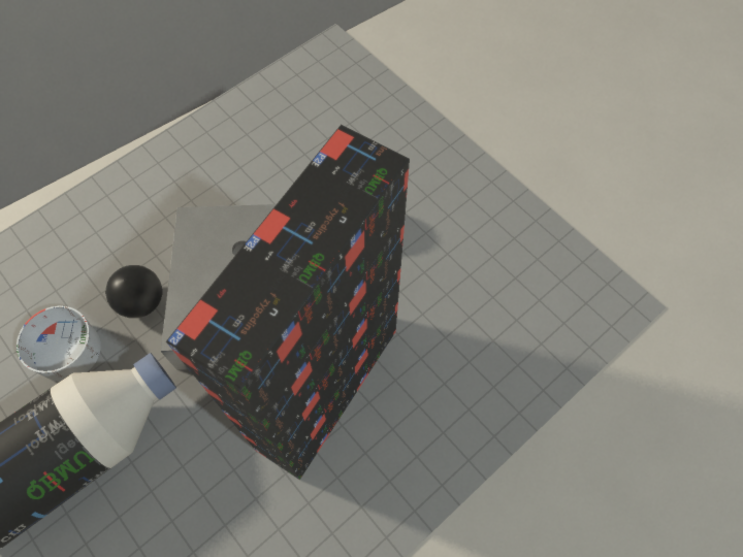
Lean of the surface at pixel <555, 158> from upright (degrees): 90
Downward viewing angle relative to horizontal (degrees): 64
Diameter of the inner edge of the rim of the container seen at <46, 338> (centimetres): 4.8
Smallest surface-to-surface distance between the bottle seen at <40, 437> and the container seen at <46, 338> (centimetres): 1.6
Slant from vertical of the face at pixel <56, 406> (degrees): 78
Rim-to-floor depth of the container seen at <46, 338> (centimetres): 2.0
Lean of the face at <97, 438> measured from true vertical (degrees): 45
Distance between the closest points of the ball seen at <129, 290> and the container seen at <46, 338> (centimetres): 1.8
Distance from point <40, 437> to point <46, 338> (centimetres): 11.2
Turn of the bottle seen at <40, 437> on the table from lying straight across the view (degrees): 39
